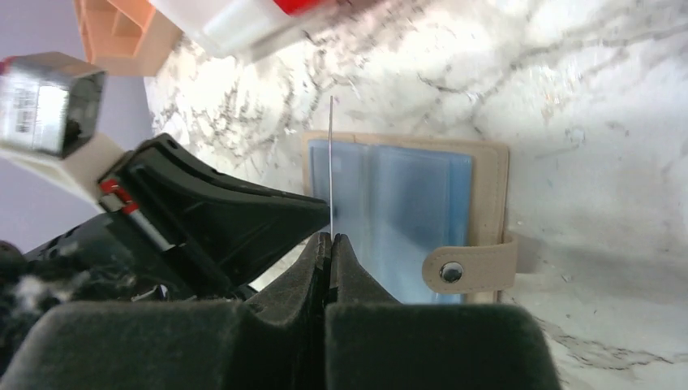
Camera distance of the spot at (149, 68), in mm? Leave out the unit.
538
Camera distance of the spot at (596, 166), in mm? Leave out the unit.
133
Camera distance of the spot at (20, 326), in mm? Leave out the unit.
183
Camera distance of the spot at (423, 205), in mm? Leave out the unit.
190
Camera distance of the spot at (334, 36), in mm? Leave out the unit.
231
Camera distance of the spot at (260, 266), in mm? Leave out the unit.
232
